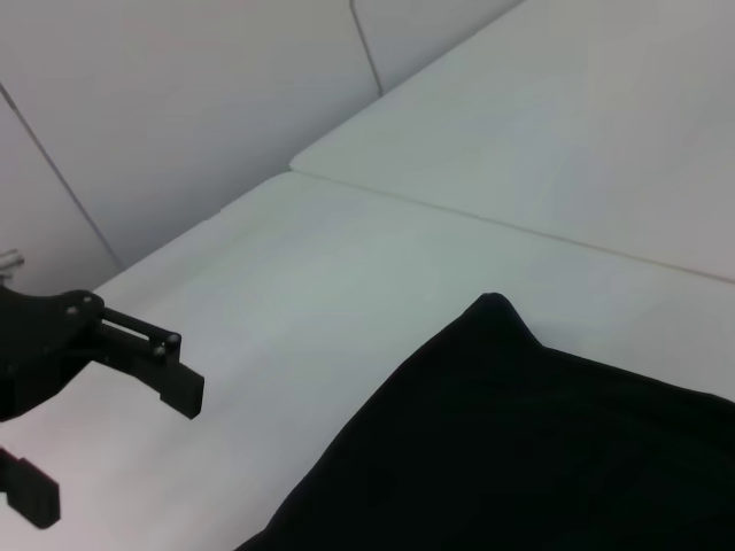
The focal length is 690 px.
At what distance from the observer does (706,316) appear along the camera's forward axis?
0.409m

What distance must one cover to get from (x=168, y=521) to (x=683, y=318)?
0.332 meters

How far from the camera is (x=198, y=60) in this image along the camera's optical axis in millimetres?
781

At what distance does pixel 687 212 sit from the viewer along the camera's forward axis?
0.491 m

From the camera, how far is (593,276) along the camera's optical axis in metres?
0.472

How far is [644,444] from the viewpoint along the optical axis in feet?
1.139

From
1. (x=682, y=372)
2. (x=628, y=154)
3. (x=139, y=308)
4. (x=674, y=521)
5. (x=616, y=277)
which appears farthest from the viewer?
(x=139, y=308)

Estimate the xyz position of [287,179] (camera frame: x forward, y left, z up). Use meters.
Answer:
(0.799, 0.100, 0.113)

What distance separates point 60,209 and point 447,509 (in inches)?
23.12

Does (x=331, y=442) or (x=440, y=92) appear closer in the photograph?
(x=331, y=442)

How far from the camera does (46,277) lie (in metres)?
0.776

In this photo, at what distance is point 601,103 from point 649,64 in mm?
80

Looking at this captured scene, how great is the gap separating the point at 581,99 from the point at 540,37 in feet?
0.714

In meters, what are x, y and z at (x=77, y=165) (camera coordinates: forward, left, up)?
(0.754, 0.319, 0.120)

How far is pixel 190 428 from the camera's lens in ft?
1.615

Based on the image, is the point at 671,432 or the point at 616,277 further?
the point at 616,277

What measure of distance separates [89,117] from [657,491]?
0.658 m

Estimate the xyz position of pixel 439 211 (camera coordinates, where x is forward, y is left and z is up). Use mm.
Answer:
(614, -57, 58)

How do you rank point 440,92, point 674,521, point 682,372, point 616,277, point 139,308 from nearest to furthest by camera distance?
point 674,521, point 682,372, point 616,277, point 139,308, point 440,92

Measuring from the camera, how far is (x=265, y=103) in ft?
2.757

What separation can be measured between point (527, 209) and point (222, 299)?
10.97 inches

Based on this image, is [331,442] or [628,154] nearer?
[331,442]

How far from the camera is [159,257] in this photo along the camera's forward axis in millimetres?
750
